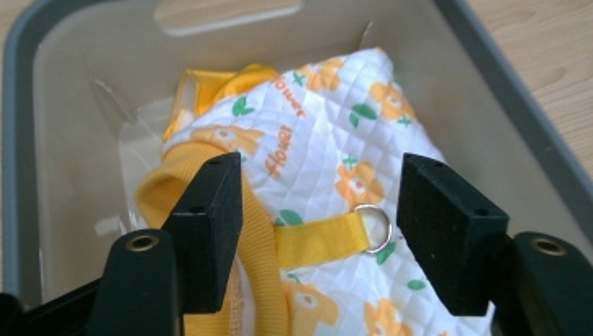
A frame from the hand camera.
Operator: The surface at (x=87, y=299) or the garment located at (x=325, y=128), which one's closer? Answer in a sentence.
Robot: The surface at (x=87, y=299) is in front.
Operator: Depth estimate for the surface at (x=120, y=17), please. I need it in meters. Tell me briefly.
Robot: Around 0.17 m.
